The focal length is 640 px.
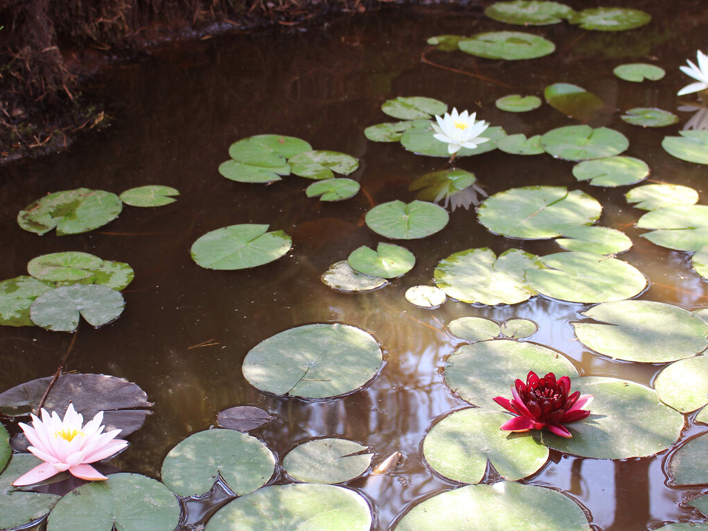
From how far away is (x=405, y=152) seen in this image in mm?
3357

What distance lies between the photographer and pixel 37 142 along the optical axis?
134 inches

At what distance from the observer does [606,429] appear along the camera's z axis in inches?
71.9

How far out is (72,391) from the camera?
2057 mm

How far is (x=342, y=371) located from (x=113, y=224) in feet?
4.57

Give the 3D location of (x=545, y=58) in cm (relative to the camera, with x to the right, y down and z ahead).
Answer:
(133, -143, 434)

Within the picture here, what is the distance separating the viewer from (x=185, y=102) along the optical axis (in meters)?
3.86

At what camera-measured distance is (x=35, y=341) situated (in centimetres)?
228

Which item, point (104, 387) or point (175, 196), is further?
point (175, 196)

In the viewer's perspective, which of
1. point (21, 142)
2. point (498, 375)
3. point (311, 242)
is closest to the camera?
point (498, 375)

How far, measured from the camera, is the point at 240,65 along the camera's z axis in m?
4.35

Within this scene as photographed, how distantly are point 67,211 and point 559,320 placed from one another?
7.13 feet

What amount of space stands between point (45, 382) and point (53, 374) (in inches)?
1.8

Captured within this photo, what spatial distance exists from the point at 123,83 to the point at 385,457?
10.5ft

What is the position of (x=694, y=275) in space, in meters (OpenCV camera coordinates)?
(1.33, 0.04, 2.43)

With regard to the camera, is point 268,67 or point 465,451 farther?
point 268,67

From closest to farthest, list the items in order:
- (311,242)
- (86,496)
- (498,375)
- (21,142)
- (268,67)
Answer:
(86,496) → (498,375) → (311,242) → (21,142) → (268,67)

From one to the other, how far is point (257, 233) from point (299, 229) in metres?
0.20

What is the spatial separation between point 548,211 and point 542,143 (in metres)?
0.66

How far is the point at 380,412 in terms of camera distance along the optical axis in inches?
77.6

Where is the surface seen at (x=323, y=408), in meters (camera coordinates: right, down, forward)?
(-0.09, 0.45, 1.99)

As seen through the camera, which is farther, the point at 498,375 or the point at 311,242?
the point at 311,242

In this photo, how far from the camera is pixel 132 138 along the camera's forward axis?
11.5 feet
